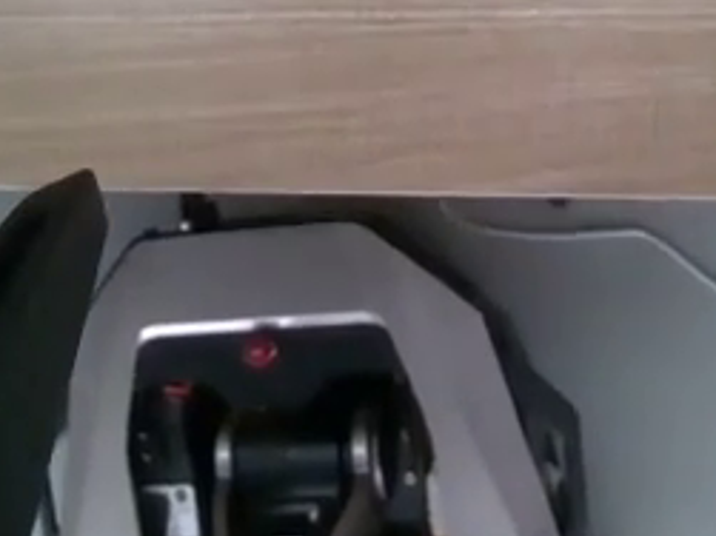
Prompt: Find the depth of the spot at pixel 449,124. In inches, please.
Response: 13.5 in.

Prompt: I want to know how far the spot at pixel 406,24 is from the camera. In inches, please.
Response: 13.5 in.

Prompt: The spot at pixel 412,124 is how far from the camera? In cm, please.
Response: 34.6 cm.

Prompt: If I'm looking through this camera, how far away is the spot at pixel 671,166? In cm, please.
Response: 32.7 cm.

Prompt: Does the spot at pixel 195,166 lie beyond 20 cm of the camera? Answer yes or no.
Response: Yes.

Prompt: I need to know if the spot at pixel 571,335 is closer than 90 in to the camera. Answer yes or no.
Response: Yes.

